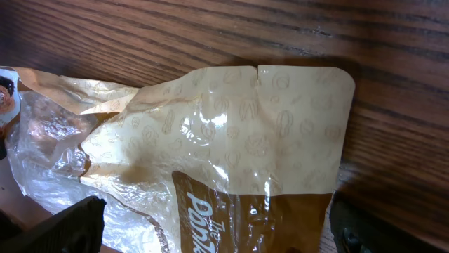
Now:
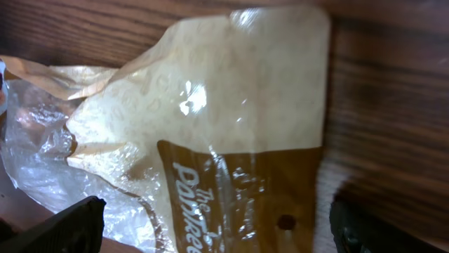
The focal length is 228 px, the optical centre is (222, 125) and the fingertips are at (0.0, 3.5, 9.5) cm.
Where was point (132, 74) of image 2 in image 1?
[154, 108]
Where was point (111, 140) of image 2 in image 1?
[125, 162]
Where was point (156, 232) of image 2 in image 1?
[162, 249]
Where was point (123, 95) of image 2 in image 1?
[143, 129]
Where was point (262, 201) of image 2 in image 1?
[272, 237]
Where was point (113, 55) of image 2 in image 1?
[126, 70]
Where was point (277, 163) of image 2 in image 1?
[290, 204]
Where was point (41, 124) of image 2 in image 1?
[53, 138]
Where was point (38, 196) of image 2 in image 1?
[46, 205]
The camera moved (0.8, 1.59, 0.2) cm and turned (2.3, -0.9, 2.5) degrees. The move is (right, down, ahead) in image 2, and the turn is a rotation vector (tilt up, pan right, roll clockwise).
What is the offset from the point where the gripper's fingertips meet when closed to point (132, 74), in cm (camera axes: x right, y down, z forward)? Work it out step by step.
In image 1: (154, 108)
Lens distortion: small
With the camera's turn undone = (154, 108) rotated by (-2.3, 0.9, -2.5) degrees = (158, 120)
Disparity in y = 120 − 74 = 46 px
Pixels from centre = 120 − 125 = -5 px
Depth = (focal length × move down − pixels from centre × move ahead) / disparity = (228 × 1.59 − (-5) × 0.2) / 46 = (362.52 − (-1)) / 46 = 363.52 / 46 = 7.9 cm
Right of the camera = (x − centre x) × depth / focal length = (132 − 222) × 7.9 / 228 = -3.1 cm
Down from the camera = (y − centre y) × depth / focal length = (74 − 125) × 7.9 / 228 = -1.8 cm
Offset = (right, down, depth) − fingertips = (-3.1, -1.8, 7.9) − (0.0, 3.5, 9.5) = (-3.1, -5.3, -1.6) cm
Is that point where the fingertips would close? no
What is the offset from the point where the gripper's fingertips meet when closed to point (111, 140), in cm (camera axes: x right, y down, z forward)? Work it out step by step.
In image 1: (125, 162)
Lens distortion: small
With the camera's turn undone = (125, 162) rotated by (-2.3, 0.9, -2.5) degrees = (130, 175)
Disparity in y = 175 − 140 = 35 px
Pixels from centre = 175 − 125 = 50 px
Depth = (focal length × move down − pixels from centre × move ahead) / disparity = (228 × 1.59 − 50 × 0.2) / 35 = (362.52 − 10) / 35 = 352.52 / 35 = 10.1 cm
Right of the camera = (x − centre x) × depth / focal length = (111 − 222) × 10.1 / 228 = -4.9 cm
Down from the camera = (y − centre y) × depth / focal length = (140 − 125) × 10.1 / 228 = 0.7 cm
Offset = (right, down, depth) − fingertips = (-4.9, 0.7, 10.1) − (0.0, 3.5, 9.5) = (-4.9, -2.8, 0.6) cm
Is that point where the fingertips would close? no
